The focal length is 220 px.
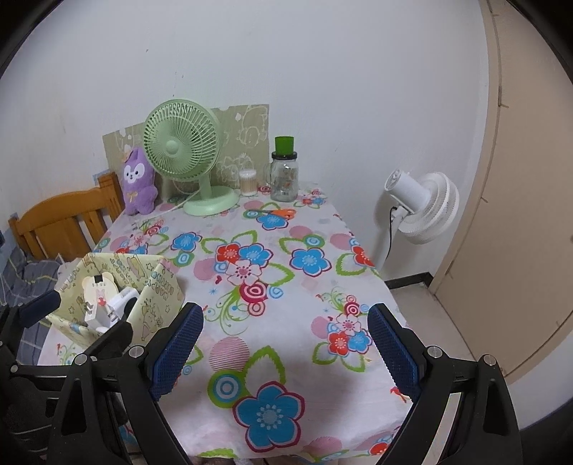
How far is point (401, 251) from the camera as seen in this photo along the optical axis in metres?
1.070

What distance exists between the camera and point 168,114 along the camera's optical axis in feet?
1.259

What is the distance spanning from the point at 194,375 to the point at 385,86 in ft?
3.054

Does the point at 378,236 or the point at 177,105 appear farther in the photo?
the point at 378,236

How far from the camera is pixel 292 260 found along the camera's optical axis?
1.417ft

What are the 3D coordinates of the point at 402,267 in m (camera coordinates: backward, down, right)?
(-1.153, 0.128, 0.688)

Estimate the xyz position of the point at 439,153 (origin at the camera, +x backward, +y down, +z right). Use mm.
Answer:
(-742, -406, 692)

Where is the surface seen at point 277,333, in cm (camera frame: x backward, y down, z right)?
(-30.3, 12.8, -1.1)

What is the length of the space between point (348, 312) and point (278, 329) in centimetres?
11.5

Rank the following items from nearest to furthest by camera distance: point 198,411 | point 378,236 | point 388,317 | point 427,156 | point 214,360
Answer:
1. point 388,317
2. point 198,411
3. point 214,360
4. point 427,156
5. point 378,236

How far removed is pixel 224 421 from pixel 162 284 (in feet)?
0.667

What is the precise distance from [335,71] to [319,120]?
0.185m

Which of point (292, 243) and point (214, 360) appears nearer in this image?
point (214, 360)

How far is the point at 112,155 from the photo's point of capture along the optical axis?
55.7 centimetres

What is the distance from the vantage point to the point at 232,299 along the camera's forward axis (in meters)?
0.354

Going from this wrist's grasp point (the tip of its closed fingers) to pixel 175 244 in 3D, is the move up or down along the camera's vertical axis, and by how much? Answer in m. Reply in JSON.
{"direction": "up", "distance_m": 0.039}

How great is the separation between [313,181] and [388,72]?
1.684ft

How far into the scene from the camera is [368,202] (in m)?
0.849

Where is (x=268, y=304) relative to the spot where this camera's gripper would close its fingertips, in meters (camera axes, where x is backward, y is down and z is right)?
(-0.215, 0.059, -0.027)

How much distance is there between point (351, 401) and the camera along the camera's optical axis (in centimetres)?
21.5

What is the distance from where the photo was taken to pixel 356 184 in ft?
2.601

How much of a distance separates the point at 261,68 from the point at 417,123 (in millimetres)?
611

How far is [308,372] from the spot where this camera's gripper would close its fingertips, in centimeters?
18.2

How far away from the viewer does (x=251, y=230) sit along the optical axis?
1.697ft

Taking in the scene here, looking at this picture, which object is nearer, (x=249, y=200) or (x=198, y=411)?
(x=198, y=411)

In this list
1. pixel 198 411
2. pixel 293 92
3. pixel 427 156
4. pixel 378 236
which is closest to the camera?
pixel 198 411

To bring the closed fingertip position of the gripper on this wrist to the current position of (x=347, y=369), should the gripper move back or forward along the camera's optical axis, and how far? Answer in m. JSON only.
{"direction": "forward", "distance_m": 0.124}
